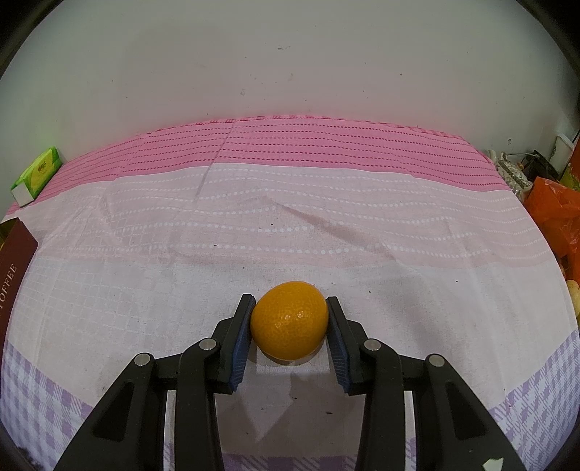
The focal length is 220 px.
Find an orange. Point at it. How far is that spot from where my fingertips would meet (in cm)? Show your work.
Where the fingertips would meet: at (290, 308), depth ≈ 12.9 cm
Orange: at (289, 321), depth ≈ 9.6 cm
Ahead = object depth - fingertip depth = 9.6 - 12.9 = -3.3 cm
Right of the fingertips ≈ -0.1 cm
Down from the fingertips ≈ -0.3 cm
Straight-line distance = √(ahead² + right² + down²) = √((-3.3)² + (-0.1)² + (-0.3)²) = 3.3 cm
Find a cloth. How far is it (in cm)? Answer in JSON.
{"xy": [154, 231], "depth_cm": 16.2}
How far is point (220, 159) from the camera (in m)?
0.231
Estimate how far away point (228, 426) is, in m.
0.082
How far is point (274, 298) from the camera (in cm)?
10.5
